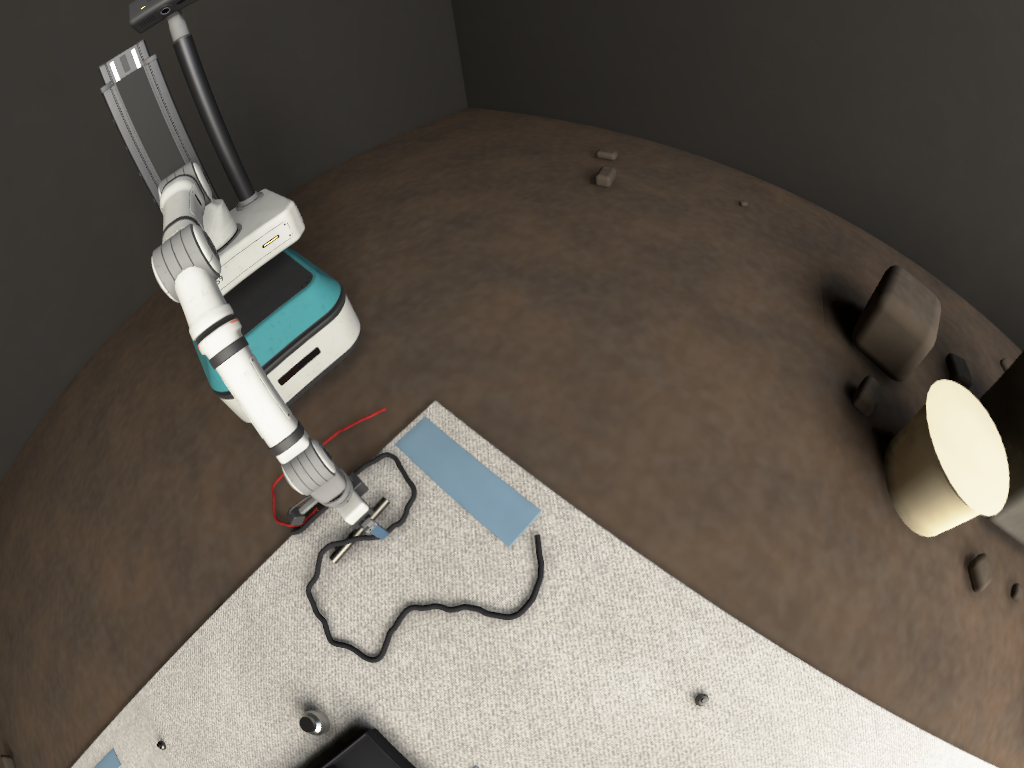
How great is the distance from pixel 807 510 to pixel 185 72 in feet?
5.844

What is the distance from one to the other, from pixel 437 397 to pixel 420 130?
7.553 ft

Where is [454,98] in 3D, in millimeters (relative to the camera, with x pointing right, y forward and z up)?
(-435, 2478, 2162)

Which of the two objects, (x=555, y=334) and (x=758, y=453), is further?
(x=555, y=334)

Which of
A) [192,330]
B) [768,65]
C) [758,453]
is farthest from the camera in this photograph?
[768,65]

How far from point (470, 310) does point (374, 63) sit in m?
2.101

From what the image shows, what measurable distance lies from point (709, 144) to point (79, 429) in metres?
3.479

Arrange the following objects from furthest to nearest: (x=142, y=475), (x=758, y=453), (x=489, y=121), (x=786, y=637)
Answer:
1. (x=489, y=121)
2. (x=142, y=475)
3. (x=758, y=453)
4. (x=786, y=637)

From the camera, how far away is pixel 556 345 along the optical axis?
1053mm

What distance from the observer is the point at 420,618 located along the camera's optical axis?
2.186ft

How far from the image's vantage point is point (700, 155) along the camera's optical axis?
178.0 cm

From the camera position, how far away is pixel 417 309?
119.3 cm

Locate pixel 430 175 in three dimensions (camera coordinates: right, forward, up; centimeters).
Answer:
(-41.2, 180.9, 105.4)

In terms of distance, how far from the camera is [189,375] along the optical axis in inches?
45.48

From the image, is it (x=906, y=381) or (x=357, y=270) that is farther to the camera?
(x=357, y=270)

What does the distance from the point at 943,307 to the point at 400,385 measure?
226.0cm

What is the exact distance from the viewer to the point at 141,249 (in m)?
1.429

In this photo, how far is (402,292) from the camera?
1.252m

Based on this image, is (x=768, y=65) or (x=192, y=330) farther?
(x=768, y=65)

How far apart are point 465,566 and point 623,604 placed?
1.027 feet

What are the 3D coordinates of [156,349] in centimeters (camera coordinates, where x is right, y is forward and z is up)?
(-159.1, 129.0, 15.4)

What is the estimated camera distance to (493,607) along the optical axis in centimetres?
67.2

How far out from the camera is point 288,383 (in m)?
0.930
